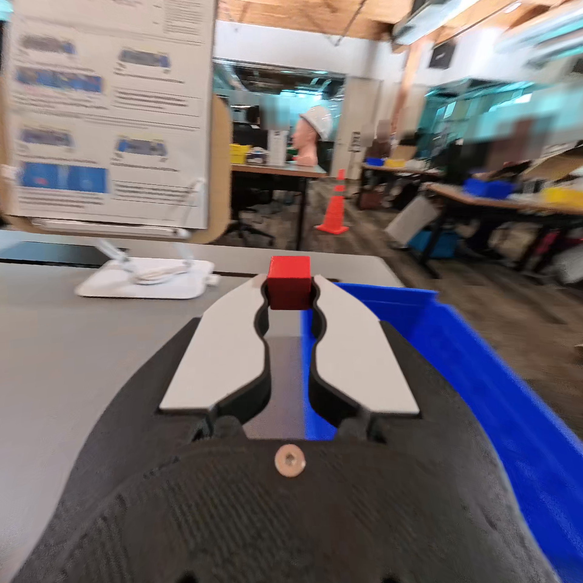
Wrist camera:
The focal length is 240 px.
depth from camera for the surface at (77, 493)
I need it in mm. 48 mm
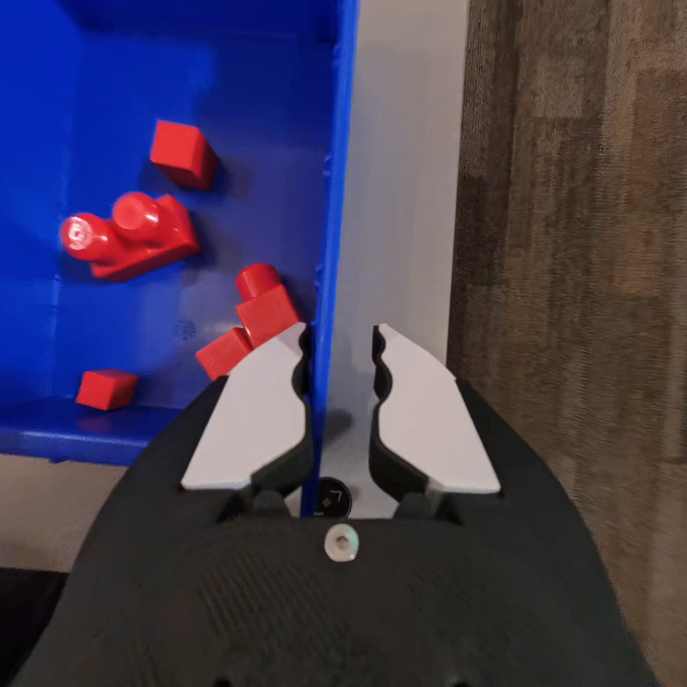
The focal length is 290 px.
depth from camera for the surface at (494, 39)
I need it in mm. 851 mm
